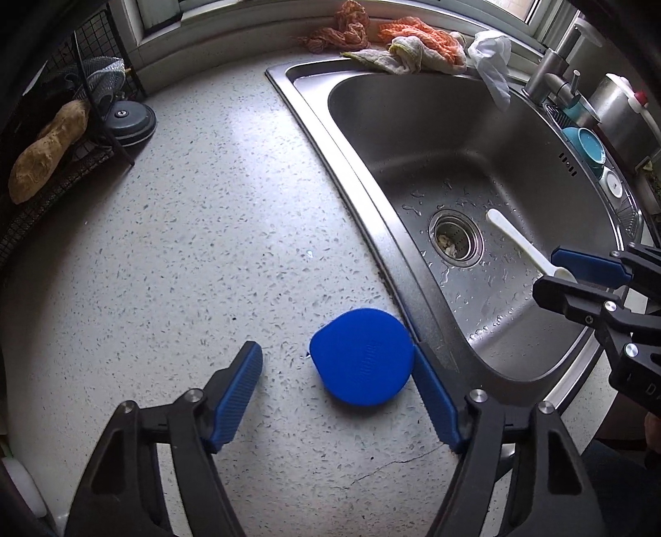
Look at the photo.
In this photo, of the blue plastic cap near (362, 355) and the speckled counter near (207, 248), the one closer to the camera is the blue plastic cap.
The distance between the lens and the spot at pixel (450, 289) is three hundred forty-five millimetres.
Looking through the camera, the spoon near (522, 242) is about one hundred eight millimetres away.
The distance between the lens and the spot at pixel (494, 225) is one hundred fifteen millimetres.
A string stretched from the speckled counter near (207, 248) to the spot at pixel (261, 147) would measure eighty-three millimetres.
